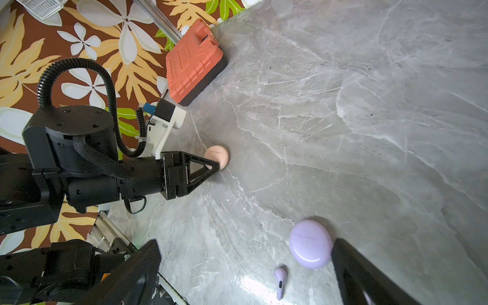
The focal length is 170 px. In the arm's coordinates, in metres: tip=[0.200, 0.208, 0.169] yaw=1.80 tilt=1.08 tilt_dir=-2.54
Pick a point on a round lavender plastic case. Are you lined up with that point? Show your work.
Round lavender plastic case: at (310, 242)
Spot straight below the gripper: (312, 251)
Offset right in the image ≈ 0.000 m
Offset up in the image ≈ 0.009 m
Image right, in the arm's axes = (cos(yaw), sin(yaw)) = (cos(1.80), sin(1.80)) = (-0.227, 0.974)
Image up, in the arm's axes = (-sin(yaw), cos(yaw)) = (-0.974, -0.227)
Move = offset right · image right + offset up · image up = 0.000 · (-0.227, 0.974) + 0.009 · (-0.974, -0.227) = (-0.009, -0.002) m
New position = tip + move = (0.200, 0.208) + (-0.009, -0.002) = (0.191, 0.206) m
Distance to move = √((-0.009)² + (-0.002)²) = 0.009 m
Lined up (within 0.02 m)? 0.009 < 0.02, so yes
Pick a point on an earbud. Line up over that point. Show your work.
Earbud: at (280, 273)
Spot straight below the gripper: (312, 251)
Offset right in the image ≈ -0.045 m
Offset up in the image ≈ -0.023 m
Image right, in the arm's axes = (cos(yaw), sin(yaw)) = (cos(1.80), sin(1.80)) = (-0.227, 0.974)
Image up, in the arm's axes = (-sin(yaw), cos(yaw)) = (-0.974, -0.227)
Move = offset right · image right + offset up · image up = -0.045 · (-0.227, 0.974) + (-0.023) · (-0.974, -0.227) = (0.033, -0.039) m
New position = tip + move = (0.200, 0.208) + (0.033, -0.039) = (0.233, 0.169) m
Distance to move = √(0.033² + (-0.039)²) = 0.051 m
Lined up to begin with (within 0.02 m)? 0.051 ≥ 0.02, so no
